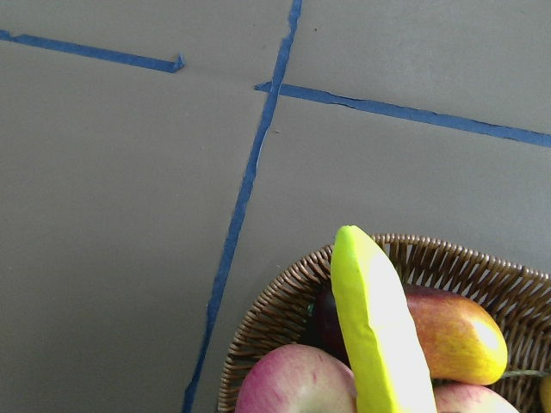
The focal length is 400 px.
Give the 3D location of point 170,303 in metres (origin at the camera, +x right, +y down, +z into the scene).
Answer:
(-0.087, 0.081, 0.327)

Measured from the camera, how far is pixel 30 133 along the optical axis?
0.368 m

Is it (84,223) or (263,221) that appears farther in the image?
(84,223)

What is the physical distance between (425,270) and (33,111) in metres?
0.369

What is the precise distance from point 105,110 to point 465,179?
313mm

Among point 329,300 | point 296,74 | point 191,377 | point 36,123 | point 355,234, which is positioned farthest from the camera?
point 36,123

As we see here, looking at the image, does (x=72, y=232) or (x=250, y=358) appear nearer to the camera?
(x=250, y=358)

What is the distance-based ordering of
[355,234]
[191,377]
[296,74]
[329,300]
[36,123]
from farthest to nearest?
[36,123]
[296,74]
[191,377]
[329,300]
[355,234]

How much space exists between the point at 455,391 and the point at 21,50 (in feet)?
1.517

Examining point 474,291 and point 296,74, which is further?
point 296,74

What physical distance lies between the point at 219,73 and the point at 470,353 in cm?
28.6

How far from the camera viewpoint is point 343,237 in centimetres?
23.0

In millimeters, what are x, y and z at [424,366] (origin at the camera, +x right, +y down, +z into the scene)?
(76, 82, 203)

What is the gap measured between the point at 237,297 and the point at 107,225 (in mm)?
130

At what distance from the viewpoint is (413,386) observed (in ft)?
0.637

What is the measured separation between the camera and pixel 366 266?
215 mm

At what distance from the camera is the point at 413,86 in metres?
0.325

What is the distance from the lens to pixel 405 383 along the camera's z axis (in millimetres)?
195

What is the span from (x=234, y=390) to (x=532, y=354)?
0.206 metres

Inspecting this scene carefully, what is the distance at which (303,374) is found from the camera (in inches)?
8.98

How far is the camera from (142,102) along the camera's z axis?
356 millimetres

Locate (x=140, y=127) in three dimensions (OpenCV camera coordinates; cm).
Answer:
(-12.0, -6.9, 35.3)

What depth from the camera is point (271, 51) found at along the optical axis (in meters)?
0.346
